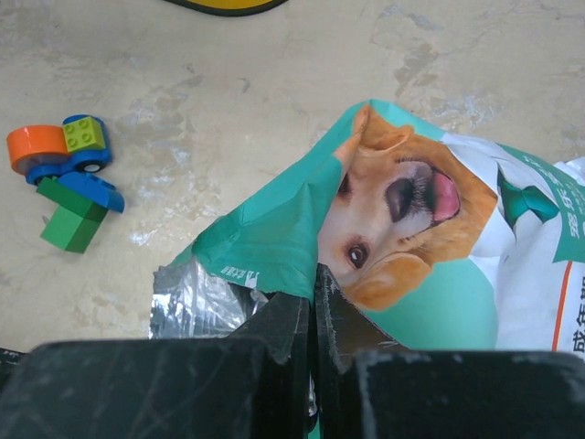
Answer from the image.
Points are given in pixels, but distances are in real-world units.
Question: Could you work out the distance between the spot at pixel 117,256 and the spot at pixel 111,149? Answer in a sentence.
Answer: In the real scene, the spot at pixel 117,256 and the spot at pixel 111,149 are separated by 4.9 inches, point to point.

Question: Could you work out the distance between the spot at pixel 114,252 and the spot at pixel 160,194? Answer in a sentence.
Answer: In the real scene, the spot at pixel 114,252 and the spot at pixel 160,194 are separated by 3.2 inches, point to point.

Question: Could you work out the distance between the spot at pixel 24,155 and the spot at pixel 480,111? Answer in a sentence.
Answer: In the real scene, the spot at pixel 24,155 and the spot at pixel 480,111 are separated by 19.0 inches, point to point.

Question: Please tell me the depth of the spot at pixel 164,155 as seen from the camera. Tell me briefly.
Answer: The spot at pixel 164,155 sits 18.0 inches from the camera.

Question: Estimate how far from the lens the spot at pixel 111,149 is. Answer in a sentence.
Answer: The spot at pixel 111,149 lies at roughly 18.4 inches from the camera.

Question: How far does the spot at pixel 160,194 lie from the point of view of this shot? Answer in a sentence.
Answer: The spot at pixel 160,194 is at a depth of 17.7 inches.

